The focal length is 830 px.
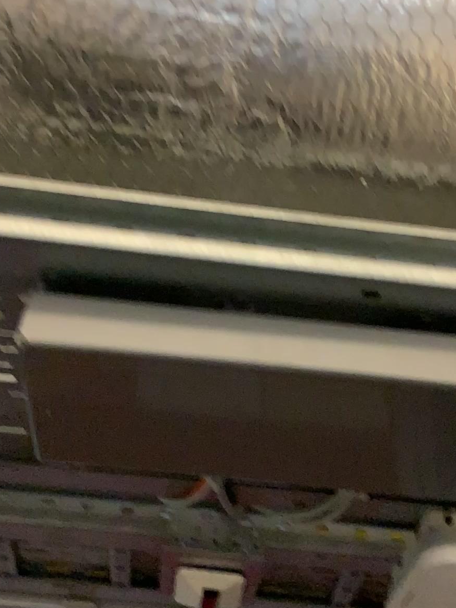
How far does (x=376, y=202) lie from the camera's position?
72 centimetres

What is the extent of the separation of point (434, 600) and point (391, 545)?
0.26ft

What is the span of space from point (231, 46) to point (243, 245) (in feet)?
0.68

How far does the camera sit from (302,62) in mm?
751

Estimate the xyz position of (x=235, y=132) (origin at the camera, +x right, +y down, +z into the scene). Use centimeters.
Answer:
(1, -16, 77)

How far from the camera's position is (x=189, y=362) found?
0.64m

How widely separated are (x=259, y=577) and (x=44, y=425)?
532 mm

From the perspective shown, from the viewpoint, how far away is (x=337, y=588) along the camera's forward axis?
112cm

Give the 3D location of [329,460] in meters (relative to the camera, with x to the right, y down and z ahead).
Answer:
(0.09, 0.14, 0.73)

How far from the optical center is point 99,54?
75 centimetres

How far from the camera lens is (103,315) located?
64 centimetres

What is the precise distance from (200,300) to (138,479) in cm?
29

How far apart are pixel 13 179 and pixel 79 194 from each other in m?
0.10

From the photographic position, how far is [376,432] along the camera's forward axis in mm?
693

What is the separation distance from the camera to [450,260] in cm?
66

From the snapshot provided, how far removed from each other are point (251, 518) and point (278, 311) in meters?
0.39

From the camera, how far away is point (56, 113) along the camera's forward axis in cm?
77

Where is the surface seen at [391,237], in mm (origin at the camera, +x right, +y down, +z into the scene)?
(134, -54, 678)
